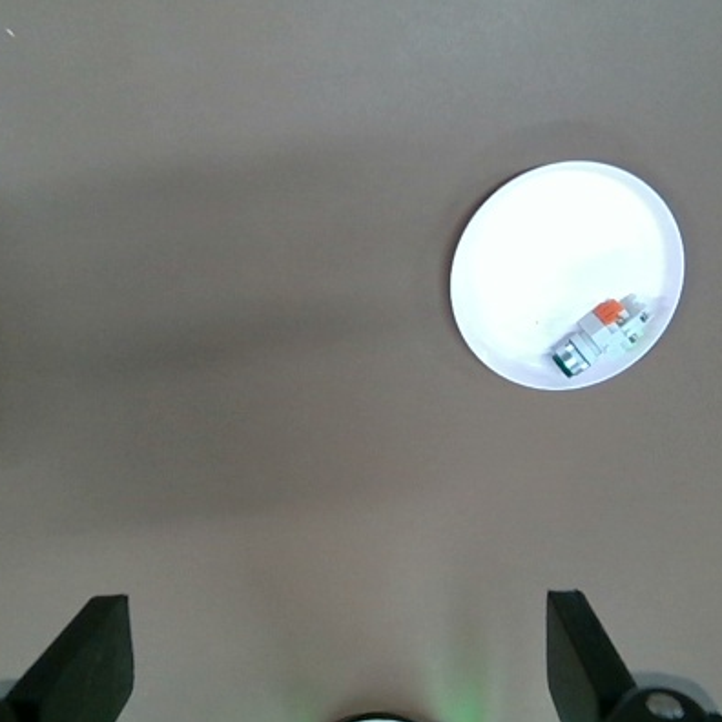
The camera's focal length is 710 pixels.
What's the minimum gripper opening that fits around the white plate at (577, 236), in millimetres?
I'd estimate 185 mm.

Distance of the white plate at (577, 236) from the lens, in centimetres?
Estimated at 55.5 cm.

